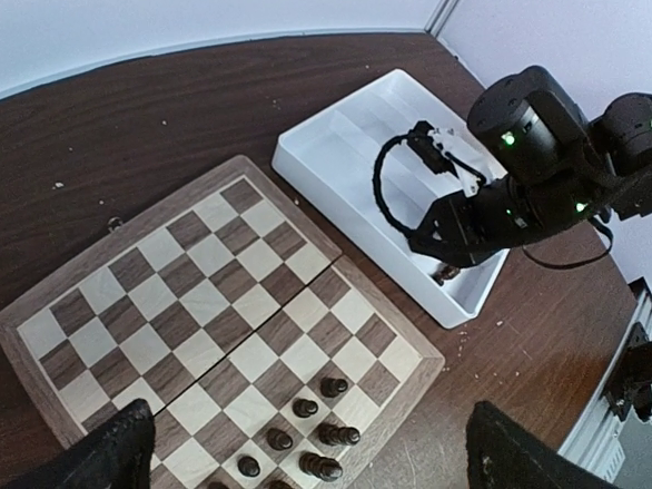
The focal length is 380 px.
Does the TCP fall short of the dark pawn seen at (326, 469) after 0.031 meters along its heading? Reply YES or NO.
YES
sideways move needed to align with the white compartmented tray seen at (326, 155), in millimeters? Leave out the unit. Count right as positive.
17
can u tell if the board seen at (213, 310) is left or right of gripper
left
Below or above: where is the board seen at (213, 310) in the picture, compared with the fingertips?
above
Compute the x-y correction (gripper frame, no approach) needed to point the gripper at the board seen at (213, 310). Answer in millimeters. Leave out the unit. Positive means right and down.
[-79, 88]
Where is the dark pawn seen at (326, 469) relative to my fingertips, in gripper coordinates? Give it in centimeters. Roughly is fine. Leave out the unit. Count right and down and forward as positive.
[1, 14, 6]
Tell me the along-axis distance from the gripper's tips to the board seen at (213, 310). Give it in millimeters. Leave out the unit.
173
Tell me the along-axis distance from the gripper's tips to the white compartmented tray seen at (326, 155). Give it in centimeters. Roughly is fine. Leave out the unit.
37
